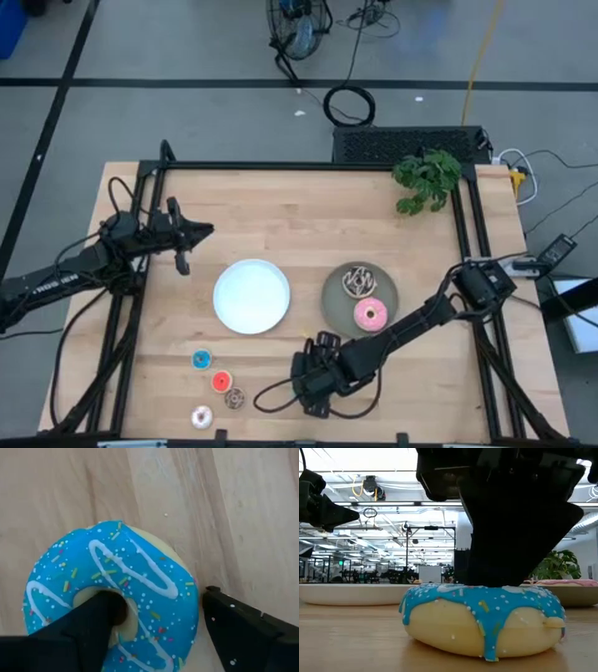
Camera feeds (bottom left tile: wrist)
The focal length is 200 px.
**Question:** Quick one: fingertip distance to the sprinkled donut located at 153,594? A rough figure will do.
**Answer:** 3 centimeters.

